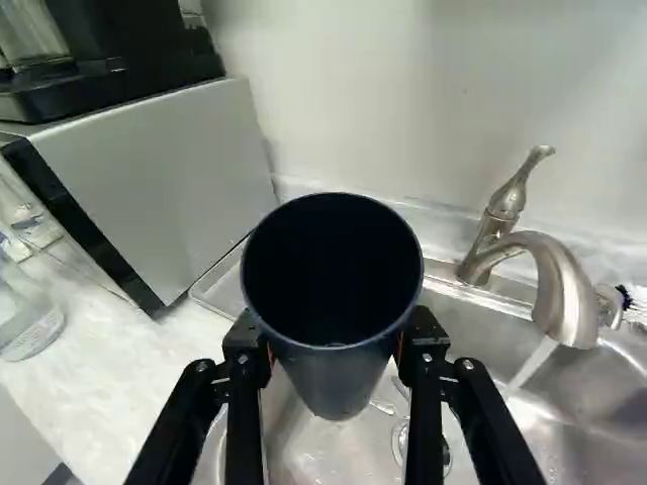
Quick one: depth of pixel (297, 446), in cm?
The camera is 45.9cm from pixel (297, 446).
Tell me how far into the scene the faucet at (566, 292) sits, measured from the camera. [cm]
21.6cm or so.
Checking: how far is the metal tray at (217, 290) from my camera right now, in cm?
I'd say 48.1cm.
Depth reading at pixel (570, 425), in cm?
The depth is 43.6cm.
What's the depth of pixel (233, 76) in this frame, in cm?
Close to 43.9cm.
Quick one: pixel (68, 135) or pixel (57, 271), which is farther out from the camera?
The more distant is pixel (57, 271).
